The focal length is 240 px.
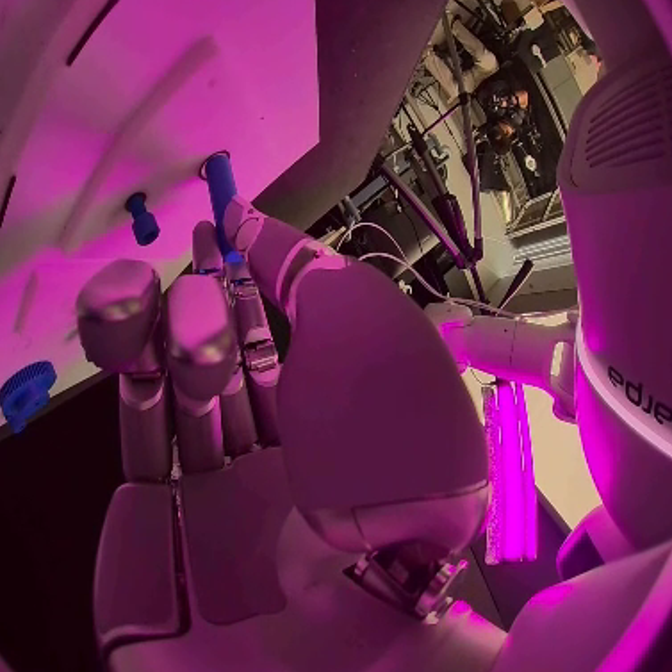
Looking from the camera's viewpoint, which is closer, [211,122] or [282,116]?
[211,122]

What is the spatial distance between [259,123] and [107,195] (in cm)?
9.8

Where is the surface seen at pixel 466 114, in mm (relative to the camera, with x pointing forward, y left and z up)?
(492, -374, 460)

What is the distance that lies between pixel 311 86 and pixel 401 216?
57.91 inches

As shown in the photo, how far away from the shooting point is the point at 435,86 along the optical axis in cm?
197.3

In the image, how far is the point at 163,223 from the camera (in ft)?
0.415

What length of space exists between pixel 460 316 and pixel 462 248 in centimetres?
28.0

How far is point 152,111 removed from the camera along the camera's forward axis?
2.30 inches

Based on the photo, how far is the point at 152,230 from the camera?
88 millimetres

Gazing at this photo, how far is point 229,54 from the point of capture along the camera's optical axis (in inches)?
2.57

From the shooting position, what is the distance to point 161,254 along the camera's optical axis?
0.157 m

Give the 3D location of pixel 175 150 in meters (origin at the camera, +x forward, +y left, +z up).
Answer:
(0.085, 0.077, 0.073)

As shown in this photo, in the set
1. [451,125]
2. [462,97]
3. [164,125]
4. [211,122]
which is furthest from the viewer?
[451,125]

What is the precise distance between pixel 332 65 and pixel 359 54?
26 millimetres

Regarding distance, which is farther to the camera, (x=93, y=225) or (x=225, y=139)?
(x=225, y=139)

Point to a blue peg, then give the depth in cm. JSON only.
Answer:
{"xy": [220, 186], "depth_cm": 10.7}

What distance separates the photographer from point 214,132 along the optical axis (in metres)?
0.098

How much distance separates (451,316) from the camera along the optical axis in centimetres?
46.1
